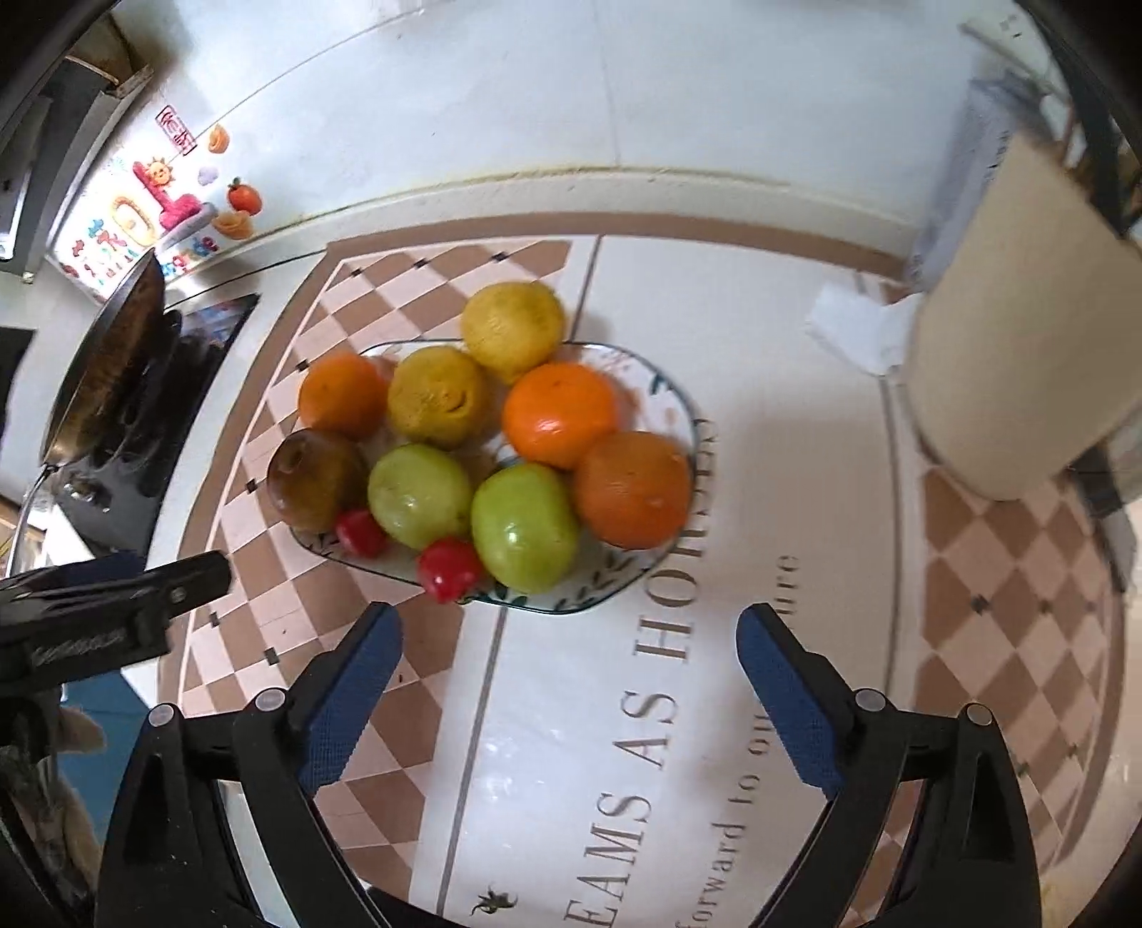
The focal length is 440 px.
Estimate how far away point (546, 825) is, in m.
0.19
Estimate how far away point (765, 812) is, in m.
0.17
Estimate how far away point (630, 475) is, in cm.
18.3
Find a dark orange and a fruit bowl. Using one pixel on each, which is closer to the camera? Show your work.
Dark orange: at (561, 407), depth: about 21.5 cm
Fruit bowl: at (652, 404), depth: about 24.5 cm
Compare the depths: 21.5 < 24.5
Closer to the camera: dark orange
